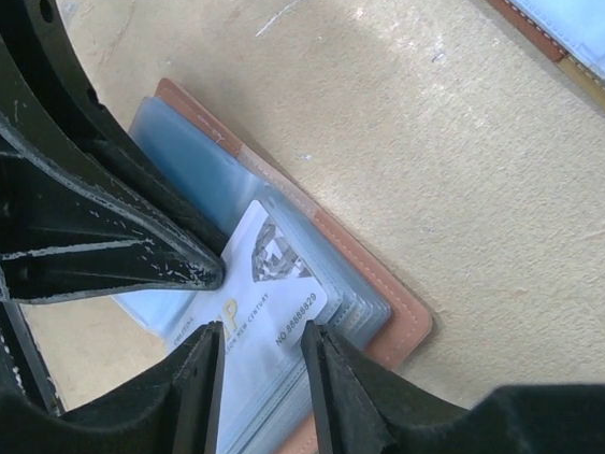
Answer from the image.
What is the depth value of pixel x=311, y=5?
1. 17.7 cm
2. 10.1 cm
1. 17.7 cm
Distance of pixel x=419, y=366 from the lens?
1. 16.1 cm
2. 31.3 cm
1. 16.1 cm
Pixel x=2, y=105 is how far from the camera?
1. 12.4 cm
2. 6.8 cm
1. 12.4 cm
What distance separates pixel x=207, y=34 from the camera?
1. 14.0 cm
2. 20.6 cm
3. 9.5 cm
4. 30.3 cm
2. 20.6 cm
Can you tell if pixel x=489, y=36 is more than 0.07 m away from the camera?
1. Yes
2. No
1. Yes
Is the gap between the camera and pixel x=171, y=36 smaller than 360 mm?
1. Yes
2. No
1. Yes
